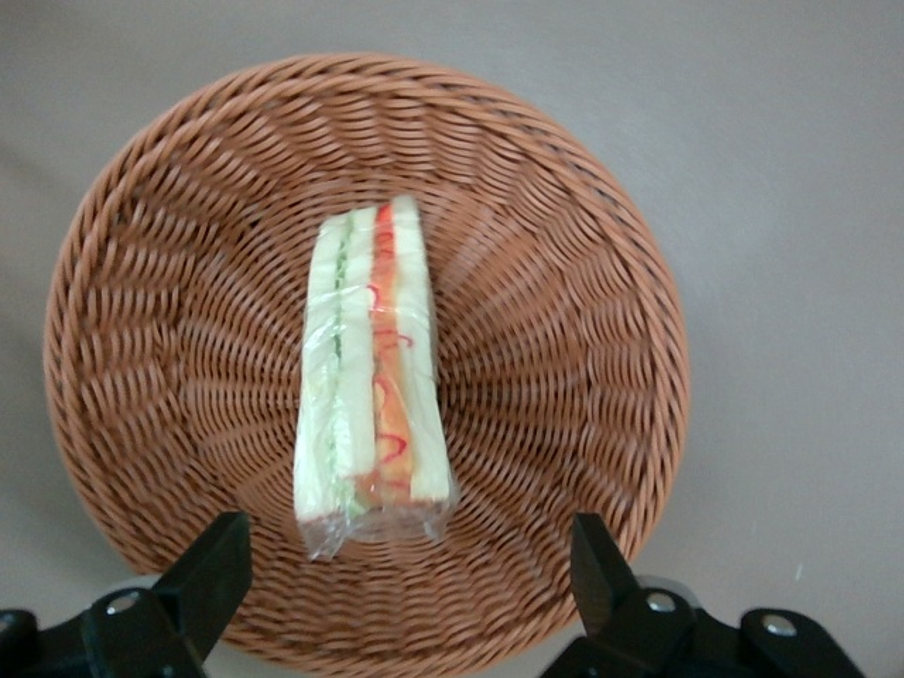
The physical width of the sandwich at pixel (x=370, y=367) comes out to 51 millimetres.
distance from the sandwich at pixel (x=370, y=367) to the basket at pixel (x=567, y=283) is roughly 116 millimetres
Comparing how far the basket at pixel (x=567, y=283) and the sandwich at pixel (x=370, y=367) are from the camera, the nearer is the sandwich.
